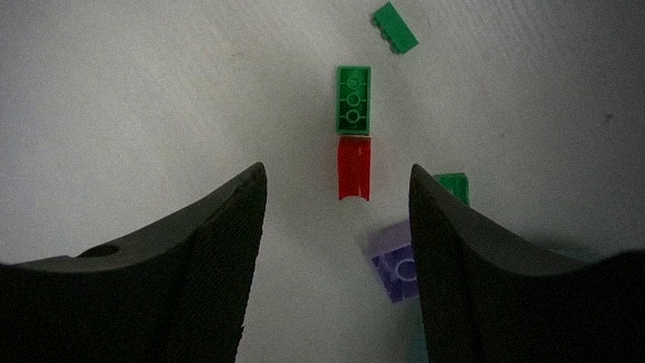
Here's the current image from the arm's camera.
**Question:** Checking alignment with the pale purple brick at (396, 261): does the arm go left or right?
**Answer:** Right

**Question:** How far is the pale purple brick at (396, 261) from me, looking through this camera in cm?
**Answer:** ~21.9cm

